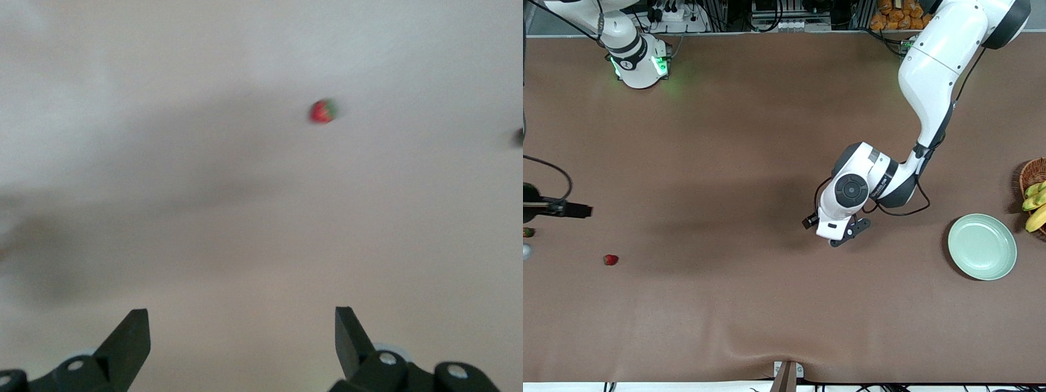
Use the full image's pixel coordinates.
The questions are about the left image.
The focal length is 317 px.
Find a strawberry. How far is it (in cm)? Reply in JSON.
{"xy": [323, 109], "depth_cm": 44.2}
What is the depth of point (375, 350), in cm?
11.5
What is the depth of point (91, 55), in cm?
44.7
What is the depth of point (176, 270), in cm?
56.2
